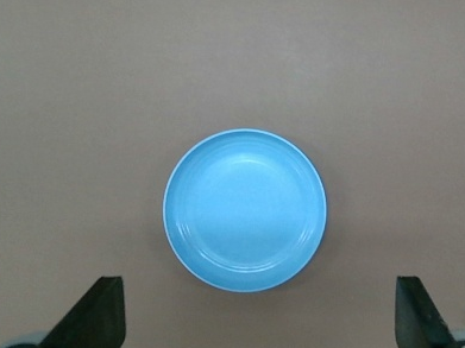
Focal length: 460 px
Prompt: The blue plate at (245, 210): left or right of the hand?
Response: left

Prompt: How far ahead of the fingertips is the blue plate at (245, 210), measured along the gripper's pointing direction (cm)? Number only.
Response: 40.4

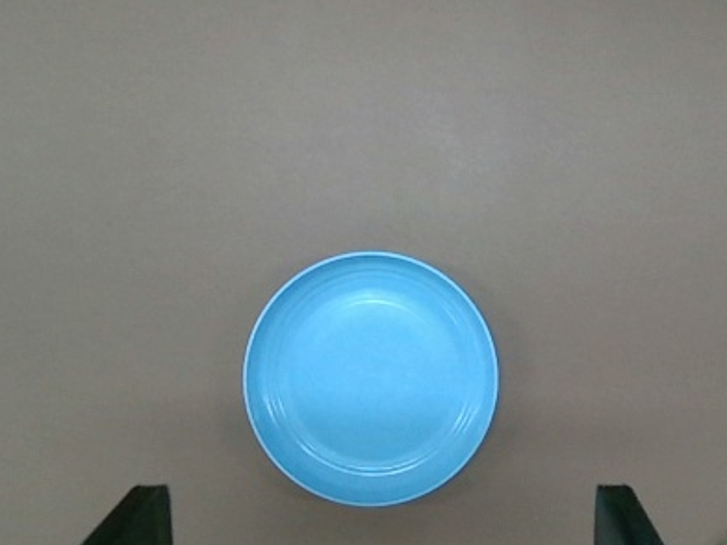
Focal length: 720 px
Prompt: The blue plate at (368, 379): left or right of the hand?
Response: left

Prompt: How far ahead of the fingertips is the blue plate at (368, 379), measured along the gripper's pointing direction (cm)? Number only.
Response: 40.4

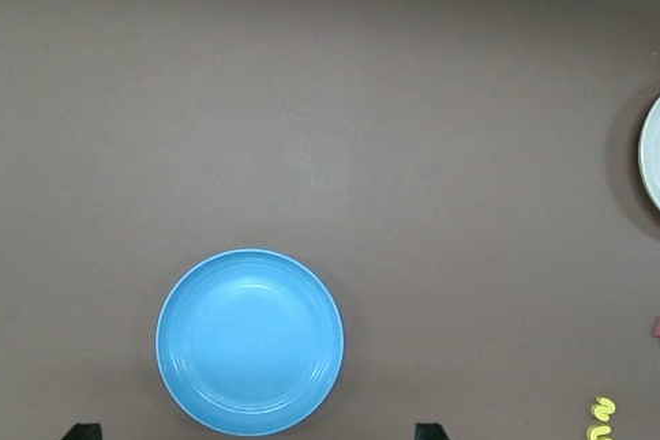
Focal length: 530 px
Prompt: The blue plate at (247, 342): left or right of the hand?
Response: left

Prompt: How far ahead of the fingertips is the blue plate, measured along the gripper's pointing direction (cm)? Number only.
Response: 40.4

